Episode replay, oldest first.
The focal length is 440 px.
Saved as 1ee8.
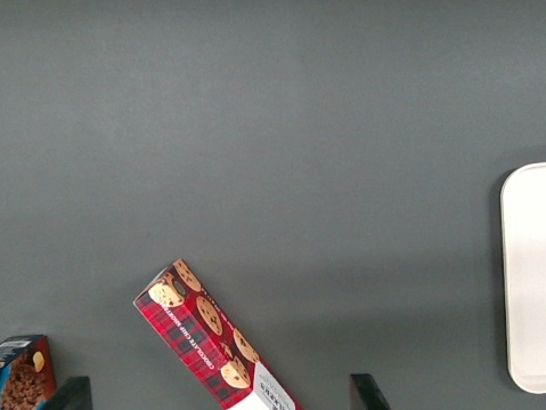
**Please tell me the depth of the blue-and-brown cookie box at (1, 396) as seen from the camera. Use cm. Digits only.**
41.2

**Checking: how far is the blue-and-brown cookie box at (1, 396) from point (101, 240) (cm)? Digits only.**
18.6

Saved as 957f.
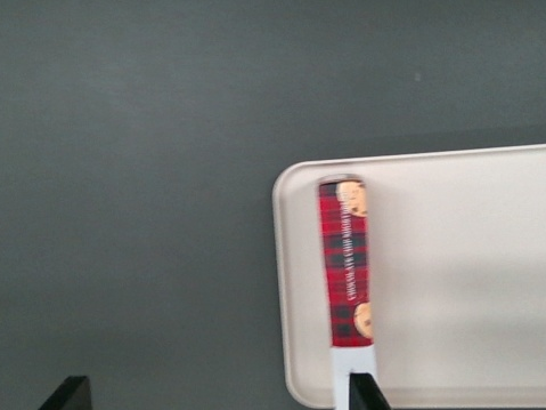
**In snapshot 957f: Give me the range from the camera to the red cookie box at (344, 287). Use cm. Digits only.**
37.6

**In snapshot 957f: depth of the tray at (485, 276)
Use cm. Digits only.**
43.4

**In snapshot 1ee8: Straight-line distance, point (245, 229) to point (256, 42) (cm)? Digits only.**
20.1

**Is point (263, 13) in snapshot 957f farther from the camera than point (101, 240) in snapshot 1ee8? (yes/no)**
No.

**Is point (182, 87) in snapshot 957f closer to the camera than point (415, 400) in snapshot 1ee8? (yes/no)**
Yes.

